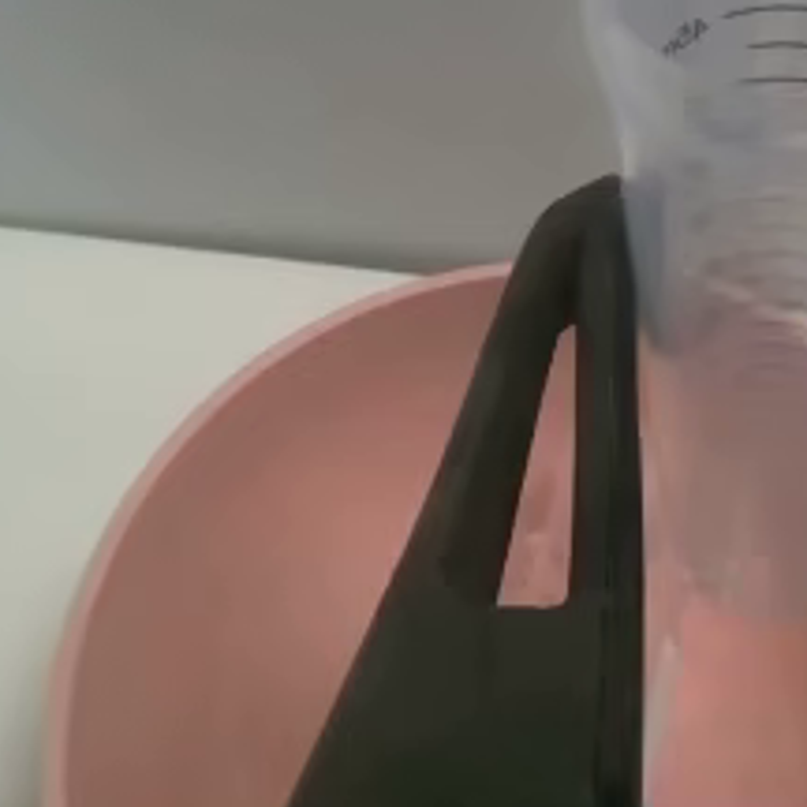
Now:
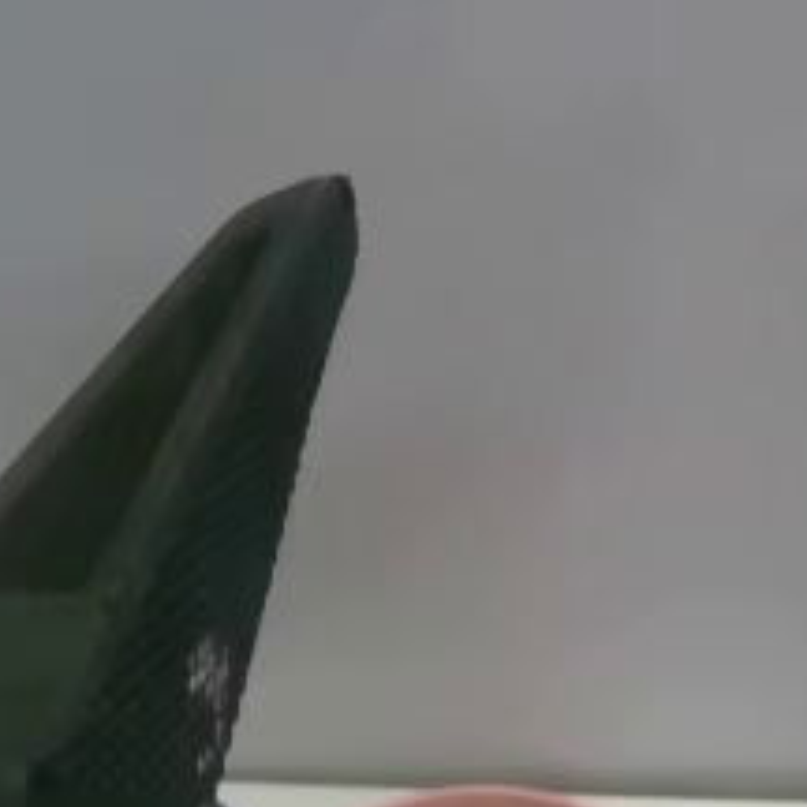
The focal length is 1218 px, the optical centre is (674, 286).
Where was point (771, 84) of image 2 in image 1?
out of view
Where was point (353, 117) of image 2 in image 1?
out of view
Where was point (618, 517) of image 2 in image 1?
out of view
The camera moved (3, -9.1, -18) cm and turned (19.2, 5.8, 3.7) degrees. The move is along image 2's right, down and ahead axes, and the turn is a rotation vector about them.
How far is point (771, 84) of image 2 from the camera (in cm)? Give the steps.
Match in image 1: out of view, so can't triangulate
Depth ≈ 33.0 cm
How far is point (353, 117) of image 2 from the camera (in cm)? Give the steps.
Match in image 1: out of view, so can't triangulate
Depth ≈ 32.0 cm
